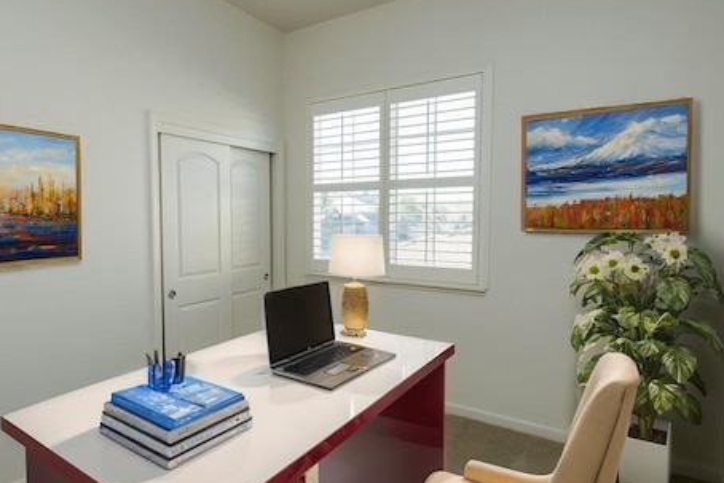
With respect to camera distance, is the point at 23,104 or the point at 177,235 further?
the point at 177,235

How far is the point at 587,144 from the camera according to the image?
2.68m

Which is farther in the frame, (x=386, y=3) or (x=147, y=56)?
(x=386, y=3)

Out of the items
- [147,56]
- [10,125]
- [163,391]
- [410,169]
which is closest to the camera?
[163,391]

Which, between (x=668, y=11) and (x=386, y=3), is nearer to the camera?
(x=668, y=11)

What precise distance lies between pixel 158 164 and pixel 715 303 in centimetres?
326

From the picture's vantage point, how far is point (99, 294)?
8.36ft

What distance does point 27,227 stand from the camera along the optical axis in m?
2.20

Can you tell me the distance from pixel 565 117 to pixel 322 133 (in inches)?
71.7

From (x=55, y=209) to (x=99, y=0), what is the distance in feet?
4.00

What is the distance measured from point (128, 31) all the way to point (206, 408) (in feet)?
8.13

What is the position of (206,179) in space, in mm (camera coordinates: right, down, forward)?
(-1120, -445, 3193)

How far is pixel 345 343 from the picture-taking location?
2.07 meters

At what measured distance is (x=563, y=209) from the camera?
2.76 m

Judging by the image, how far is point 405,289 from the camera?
132 inches

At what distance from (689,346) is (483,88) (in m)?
1.90

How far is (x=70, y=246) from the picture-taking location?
7.84ft

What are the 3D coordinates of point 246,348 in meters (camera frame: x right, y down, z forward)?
(-0.52, 0.48, 1.98)

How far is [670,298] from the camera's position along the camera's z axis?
2162 millimetres

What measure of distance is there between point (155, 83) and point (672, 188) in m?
3.06

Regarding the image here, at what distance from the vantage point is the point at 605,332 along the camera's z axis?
7.74 feet

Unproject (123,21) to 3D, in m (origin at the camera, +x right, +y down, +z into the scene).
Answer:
(-1.42, -1.31, 2.63)

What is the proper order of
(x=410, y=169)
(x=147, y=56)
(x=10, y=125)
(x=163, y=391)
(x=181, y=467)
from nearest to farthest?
(x=181, y=467) → (x=163, y=391) → (x=10, y=125) → (x=147, y=56) → (x=410, y=169)
